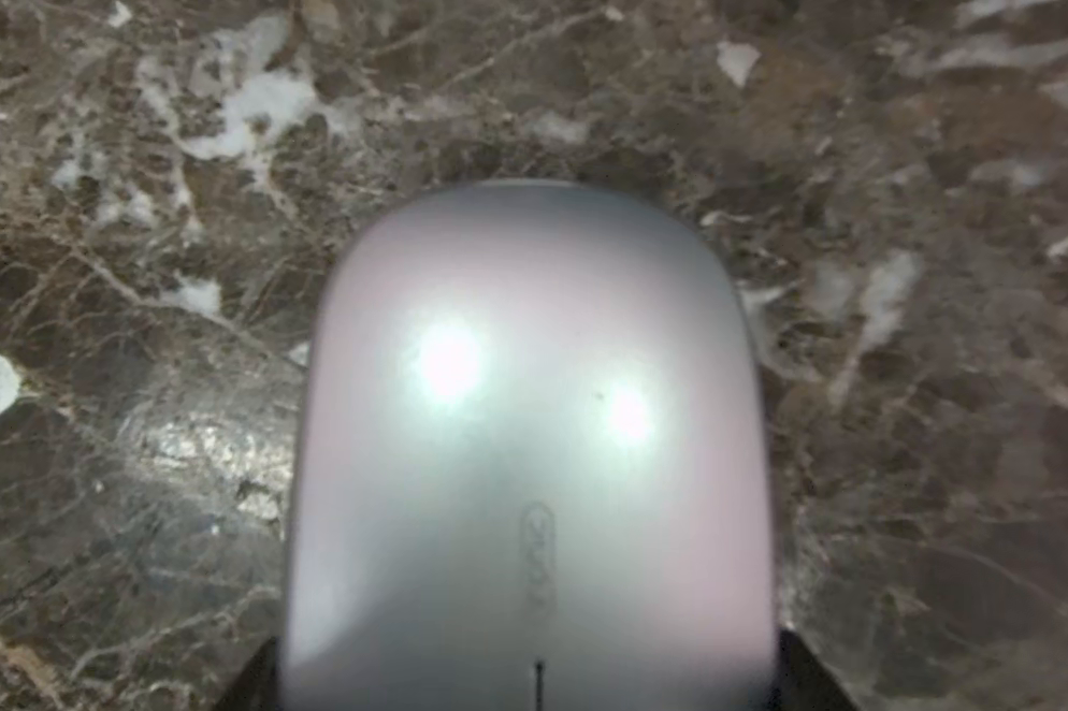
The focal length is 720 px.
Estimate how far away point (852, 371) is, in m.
0.130
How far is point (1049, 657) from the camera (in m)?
0.131
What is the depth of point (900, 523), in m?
0.131
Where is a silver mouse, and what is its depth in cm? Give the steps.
Location: (528, 644)
Edges: (289, 546), (770, 546)
Size in pixels = 770 - 289 = 481 px
Actual size ~ 5.6 cm
Depth = focal length * actual size / size in pixels = 720 * 5.6 / 481 = 8.4 cm
